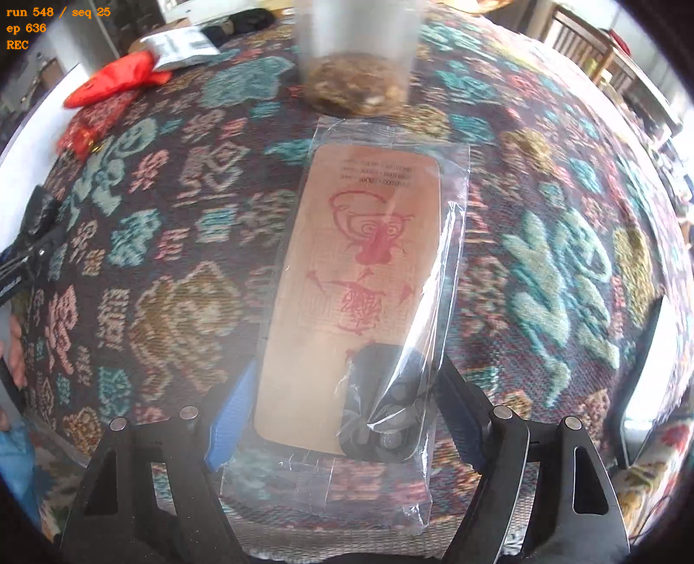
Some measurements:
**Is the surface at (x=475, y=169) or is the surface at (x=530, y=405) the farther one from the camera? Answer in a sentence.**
Between the surface at (x=475, y=169) and the surface at (x=530, y=405), the one lying at greater depth is the surface at (x=475, y=169).

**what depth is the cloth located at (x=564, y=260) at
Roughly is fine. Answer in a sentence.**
The camera is separated from the cloth located at (x=564, y=260) by 5 inches.

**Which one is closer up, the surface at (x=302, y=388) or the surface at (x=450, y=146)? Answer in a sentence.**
Of the two, the surface at (x=302, y=388) and the surface at (x=450, y=146), the one nearest the camera is the surface at (x=302, y=388).

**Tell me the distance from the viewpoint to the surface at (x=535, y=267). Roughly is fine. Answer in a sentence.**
Along the camera's viewing axis, the surface at (x=535, y=267) is 5 inches out.

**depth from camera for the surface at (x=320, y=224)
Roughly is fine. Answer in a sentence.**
The surface at (x=320, y=224) is at a depth of 4 inches.

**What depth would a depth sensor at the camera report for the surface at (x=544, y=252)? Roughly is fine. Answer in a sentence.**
The surface at (x=544, y=252) sits 5 inches from the camera.

